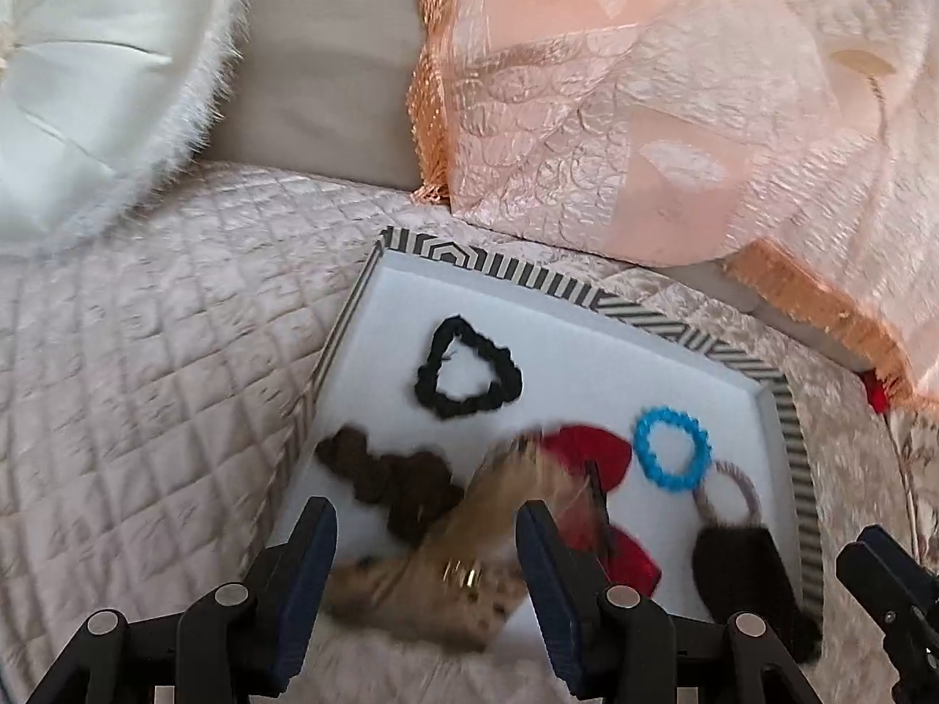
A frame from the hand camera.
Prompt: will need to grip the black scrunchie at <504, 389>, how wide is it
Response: I'd estimate 0.050 meters.

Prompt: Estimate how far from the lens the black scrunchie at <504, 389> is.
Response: It's roughly 0.255 meters from the lens.

